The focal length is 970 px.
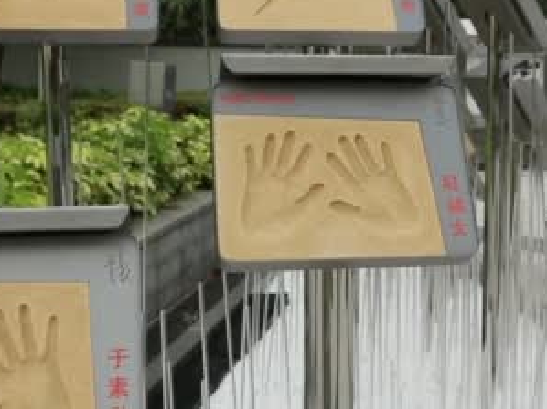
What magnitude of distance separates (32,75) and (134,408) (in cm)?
573

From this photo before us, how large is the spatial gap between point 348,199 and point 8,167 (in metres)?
1.53

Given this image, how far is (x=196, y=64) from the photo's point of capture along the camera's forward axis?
8.06 meters

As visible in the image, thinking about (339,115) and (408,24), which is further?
(408,24)

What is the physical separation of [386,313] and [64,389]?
1364mm

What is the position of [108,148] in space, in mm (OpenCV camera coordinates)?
(-469, -160, 2815)

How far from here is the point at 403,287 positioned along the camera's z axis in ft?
8.16

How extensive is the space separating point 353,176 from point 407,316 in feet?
4.77

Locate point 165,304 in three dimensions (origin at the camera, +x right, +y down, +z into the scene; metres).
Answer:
(-0.30, 0.28, 2.72)

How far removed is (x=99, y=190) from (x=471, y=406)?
111cm

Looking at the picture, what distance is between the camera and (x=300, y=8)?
1182 mm

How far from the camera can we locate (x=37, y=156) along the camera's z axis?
2.53m

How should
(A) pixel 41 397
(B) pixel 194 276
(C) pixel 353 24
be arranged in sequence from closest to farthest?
(A) pixel 41 397 < (C) pixel 353 24 < (B) pixel 194 276

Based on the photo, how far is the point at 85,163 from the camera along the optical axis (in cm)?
243

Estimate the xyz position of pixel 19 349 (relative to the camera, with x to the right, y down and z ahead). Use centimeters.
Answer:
(-19, 11, 74)

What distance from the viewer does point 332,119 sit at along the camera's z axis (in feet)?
2.95

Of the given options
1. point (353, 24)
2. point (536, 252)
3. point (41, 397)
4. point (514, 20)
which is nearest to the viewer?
point (41, 397)

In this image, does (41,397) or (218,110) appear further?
(218,110)

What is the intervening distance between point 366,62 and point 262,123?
0.37ft

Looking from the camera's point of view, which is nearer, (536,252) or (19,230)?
(19,230)

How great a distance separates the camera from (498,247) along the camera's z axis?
1.72m

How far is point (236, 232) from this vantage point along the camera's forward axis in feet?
2.79

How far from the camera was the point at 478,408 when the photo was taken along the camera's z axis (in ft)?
5.93
